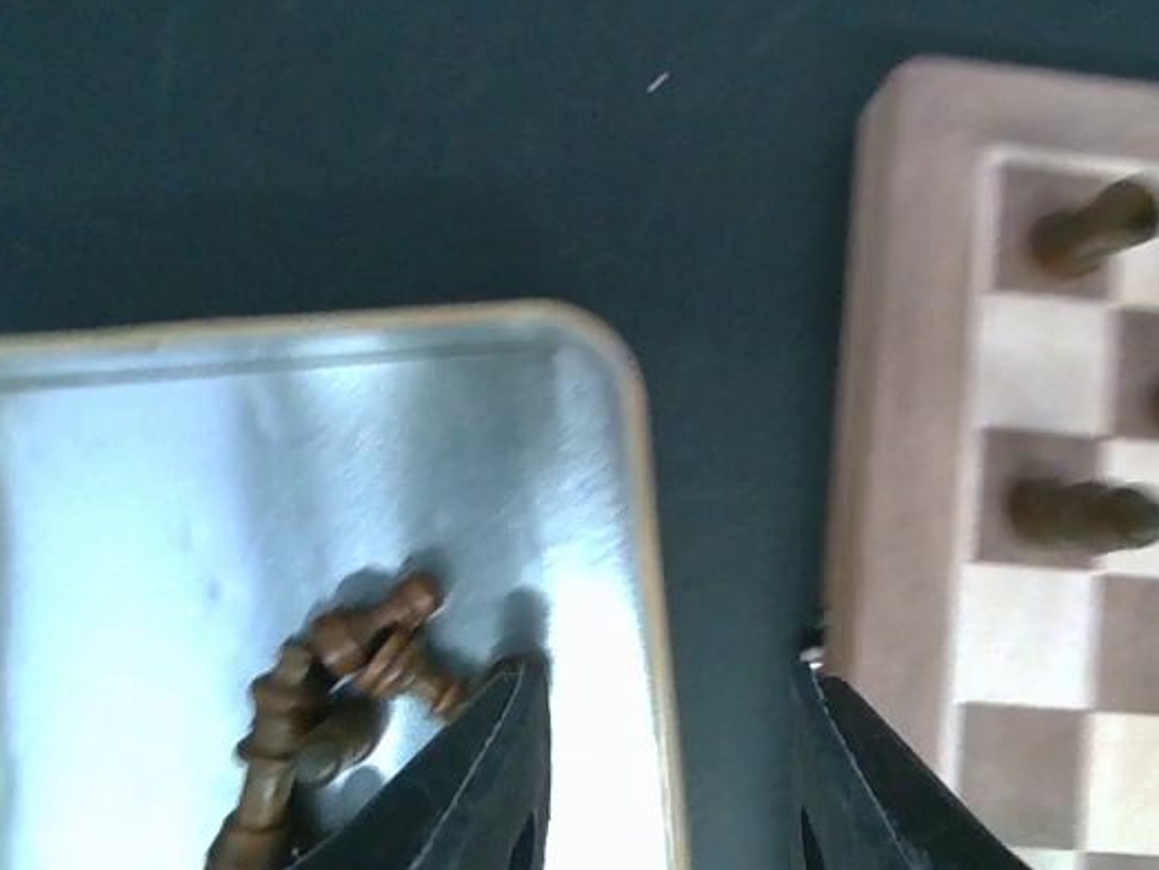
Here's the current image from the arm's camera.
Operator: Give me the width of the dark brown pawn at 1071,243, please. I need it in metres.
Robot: The width of the dark brown pawn at 1071,243 is 0.012m.
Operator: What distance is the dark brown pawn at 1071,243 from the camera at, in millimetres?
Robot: The camera is separated from the dark brown pawn at 1071,243 by 188mm.
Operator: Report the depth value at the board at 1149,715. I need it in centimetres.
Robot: The board at 1149,715 appears at a camera distance of 19.3cm.
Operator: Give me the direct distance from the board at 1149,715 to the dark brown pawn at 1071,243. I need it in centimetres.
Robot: The direct distance between the board at 1149,715 and the dark brown pawn at 1071,243 works out to 10.7cm.
